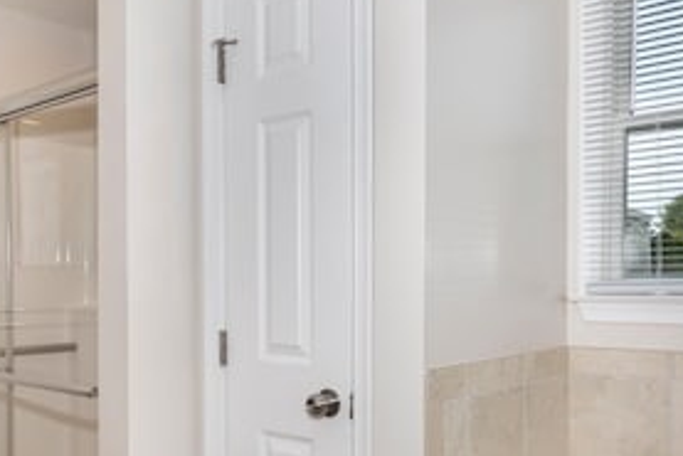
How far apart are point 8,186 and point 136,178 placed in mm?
1007

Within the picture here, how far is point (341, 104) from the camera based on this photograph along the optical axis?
1.71m

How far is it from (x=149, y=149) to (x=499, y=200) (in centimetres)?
90

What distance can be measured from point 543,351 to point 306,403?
716 millimetres

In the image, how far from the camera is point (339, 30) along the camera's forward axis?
1728 mm

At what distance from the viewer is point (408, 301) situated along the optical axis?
155cm

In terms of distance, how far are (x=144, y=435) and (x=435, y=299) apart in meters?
0.83

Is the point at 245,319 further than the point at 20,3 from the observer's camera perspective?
No

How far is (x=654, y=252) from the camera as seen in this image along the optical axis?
2078 mm

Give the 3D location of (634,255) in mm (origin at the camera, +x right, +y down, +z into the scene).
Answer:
(825, 87, 2117)

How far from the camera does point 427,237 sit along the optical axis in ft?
5.09

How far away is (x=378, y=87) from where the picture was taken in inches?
64.3

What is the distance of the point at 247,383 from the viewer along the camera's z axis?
5.99ft

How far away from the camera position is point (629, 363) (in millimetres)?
2060

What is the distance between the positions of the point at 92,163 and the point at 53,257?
0.41m

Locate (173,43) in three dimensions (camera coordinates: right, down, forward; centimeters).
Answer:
(-46, -49, 194)

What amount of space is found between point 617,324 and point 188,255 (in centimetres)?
123

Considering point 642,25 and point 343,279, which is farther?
point 642,25

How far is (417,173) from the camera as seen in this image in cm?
156

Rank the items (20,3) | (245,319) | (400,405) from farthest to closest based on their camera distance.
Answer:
(20,3)
(245,319)
(400,405)

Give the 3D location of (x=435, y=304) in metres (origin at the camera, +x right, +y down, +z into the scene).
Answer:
(0.20, 0.17, 1.57)

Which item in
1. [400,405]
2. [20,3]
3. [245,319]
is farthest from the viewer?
[20,3]
